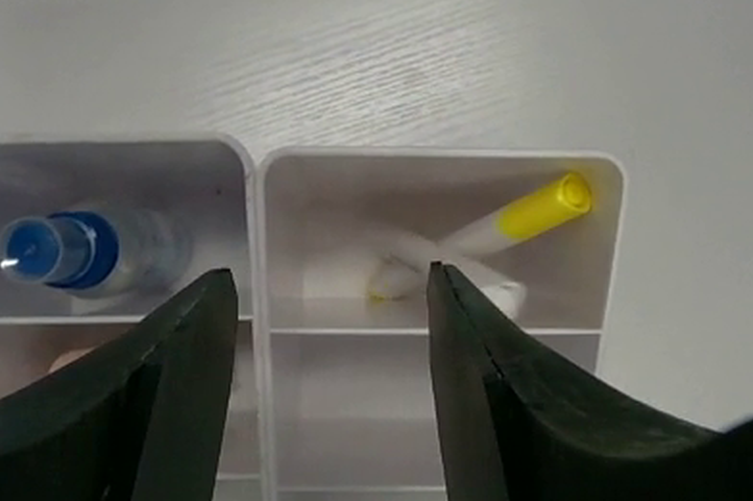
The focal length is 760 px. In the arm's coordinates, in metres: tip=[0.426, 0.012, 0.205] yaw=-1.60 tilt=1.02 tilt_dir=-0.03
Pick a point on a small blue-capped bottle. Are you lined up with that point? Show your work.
Small blue-capped bottle: at (91, 252)
Where the gripper would land if lowered vertically: (342, 290)
Error right in the image ≈ -0.069 m
Error up in the image ≈ 0.010 m
Image right, in the arm's axes = (cos(yaw), sin(yaw)) = (cos(-1.60), sin(-1.60)) = (-0.029, -1.000)
Image up, in the arm's axes = (-sin(yaw), cos(yaw)) = (1.000, -0.029)
Move = error right × image right + error up × image up = -0.069 × (-0.029, -1.000) + 0.010 × (1.000, -0.029) = (0.012, 0.069) m
New position = tip + move = (0.426, 0.012) + (0.012, 0.069) = (0.438, 0.081) m
Distance to move = √(0.012² + 0.069²) = 0.070 m
Lined up (within 0.02 m)? 0.070 ≥ 0.02, so no
